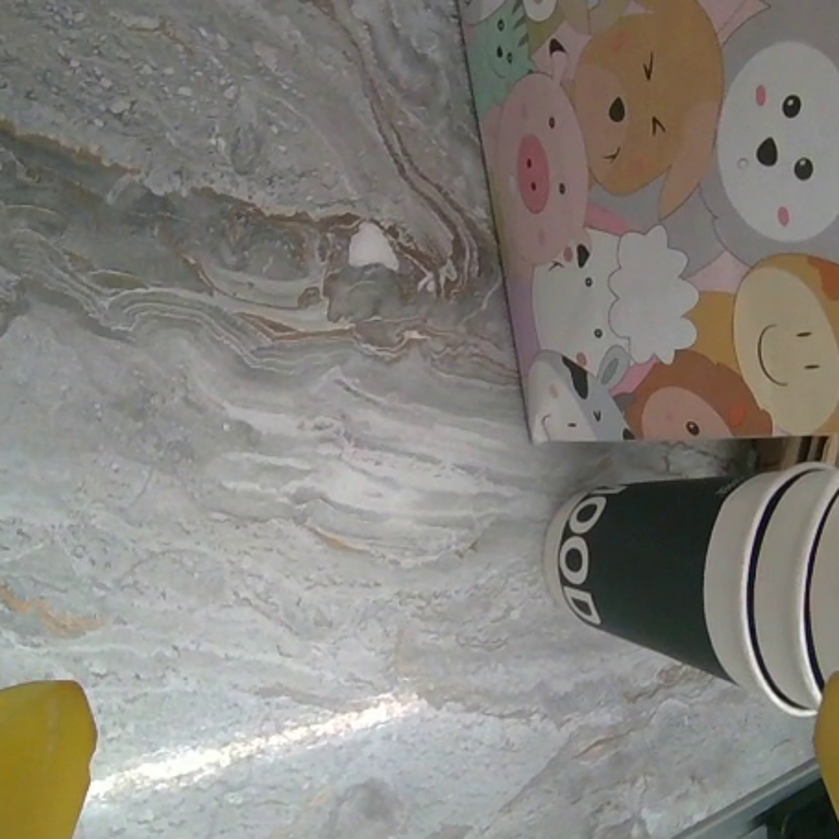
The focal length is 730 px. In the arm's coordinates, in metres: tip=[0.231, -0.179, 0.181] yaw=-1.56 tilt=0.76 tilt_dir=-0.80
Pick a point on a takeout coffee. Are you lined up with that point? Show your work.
Takeout coffee: at (764, 583)
Going straight down, the gripper lands at: (150, 575)
Gap right in the image ≈ 0.157 m
Gap up in the image ≈ -0.002 m
Image right, in the arm's axes = (cos(yaw), sin(yaw)) = (cos(-1.56), sin(-1.56)) = (0.011, -1.000)
Image up, in the arm's axes = (-sin(yaw), cos(yaw)) = (1.000, 0.011)
Move = gap right × image right + gap up × image up = 0.157 × (0.011, -1.000) + (-0.002) × (1.000, 0.011) = (0.000, -0.157) m
Target = tip + move = (0.231, -0.179) + (0.000, -0.157) = (0.231, -0.336) m
Distance to move = √(0.000² + (-0.157)²) = 0.157 m
Lined up (within 0.02 m)? 0.157 ≥ 0.02, so no
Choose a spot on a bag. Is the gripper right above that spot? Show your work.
Bag: at (727, 206)
Going straight down, the gripper lands at: (150, 575)
Gap right in the image ≈ 0.130 m
Gap up in the image ≈ 0.110 m
Image right, in the arm's axes = (cos(yaw), sin(yaw)) = (cos(-1.56), sin(-1.56)) = (0.011, -1.000)
Image up, in the arm's axes = (-sin(yaw), cos(yaw)) = (1.000, 0.011)
Move = gap right × image right + gap up × image up = 0.130 × (0.011, -1.000) + 0.110 × (1.000, 0.011) = (0.111, -0.129) m
Target = tip + move = (0.231, -0.179) + (0.111, -0.129) = (0.342, -0.308) m
Distance to move = √(0.111² + (-0.129)²) = 0.170 m
Lined up (within 0.02 m)? 0.170 ≥ 0.02, so no
